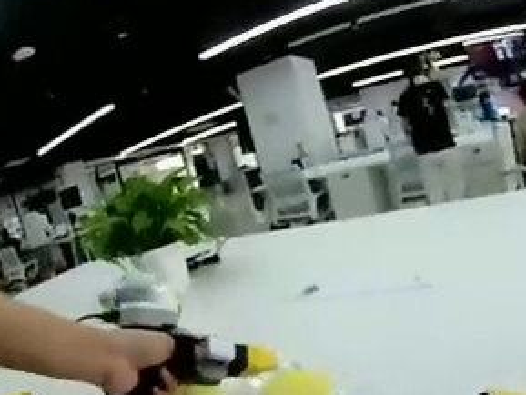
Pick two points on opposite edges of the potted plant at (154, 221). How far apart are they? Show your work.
Physical size ≈ 28.2 cm
Endpoints: (101, 201), (200, 240)
Apparent size = √((200 − 101)² + (240 − 201)²) = 106 px
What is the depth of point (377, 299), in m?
0.615
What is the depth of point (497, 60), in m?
2.613
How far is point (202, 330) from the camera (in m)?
0.700
